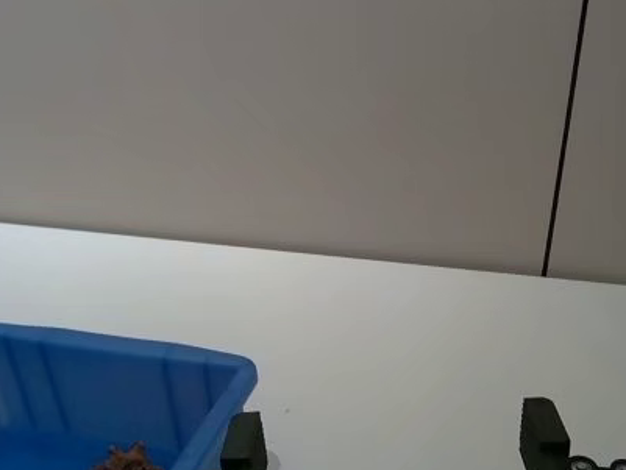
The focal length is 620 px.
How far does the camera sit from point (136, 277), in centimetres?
55.7 centimetres.
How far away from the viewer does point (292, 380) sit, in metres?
0.423 metres.
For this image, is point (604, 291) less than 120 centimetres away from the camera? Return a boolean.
True
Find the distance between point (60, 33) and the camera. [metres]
Roughly 0.566 metres.
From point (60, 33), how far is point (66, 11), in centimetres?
Somewhere around 2.1 centimetres.
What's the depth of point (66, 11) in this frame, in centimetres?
55.6 centimetres from the camera.
